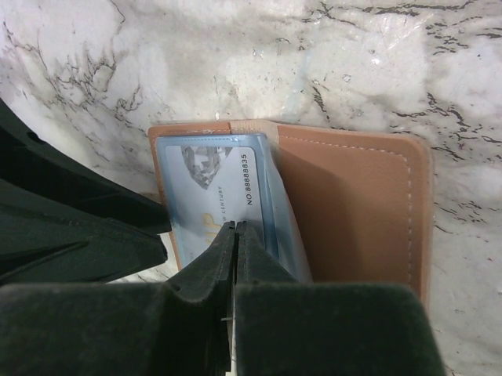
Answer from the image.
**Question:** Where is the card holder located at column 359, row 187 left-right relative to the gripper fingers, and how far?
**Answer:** 4.6 cm right

